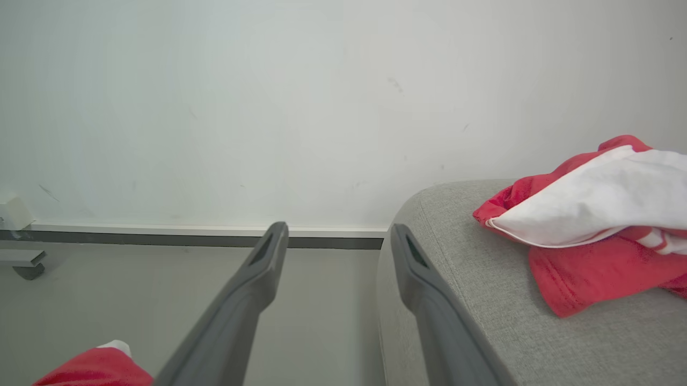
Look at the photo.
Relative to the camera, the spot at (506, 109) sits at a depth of 53.2 centimetres.
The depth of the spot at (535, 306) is 19.0 centimetres.
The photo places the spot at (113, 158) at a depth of 61.1 centimetres.
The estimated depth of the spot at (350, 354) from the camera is 50.4 centimetres.
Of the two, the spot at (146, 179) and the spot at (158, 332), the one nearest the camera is the spot at (158, 332).
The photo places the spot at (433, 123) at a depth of 55.3 centimetres.
